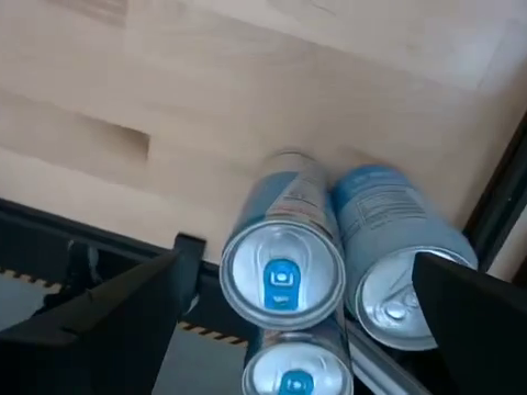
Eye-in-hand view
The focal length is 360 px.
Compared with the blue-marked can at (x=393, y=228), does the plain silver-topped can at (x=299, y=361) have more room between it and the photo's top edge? yes
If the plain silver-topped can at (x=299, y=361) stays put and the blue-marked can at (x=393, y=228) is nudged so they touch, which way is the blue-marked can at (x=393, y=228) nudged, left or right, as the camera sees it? left
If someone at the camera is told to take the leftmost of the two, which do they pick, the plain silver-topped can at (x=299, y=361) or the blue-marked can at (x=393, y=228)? the plain silver-topped can
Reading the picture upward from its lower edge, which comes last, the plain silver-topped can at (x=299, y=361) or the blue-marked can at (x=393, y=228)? the blue-marked can
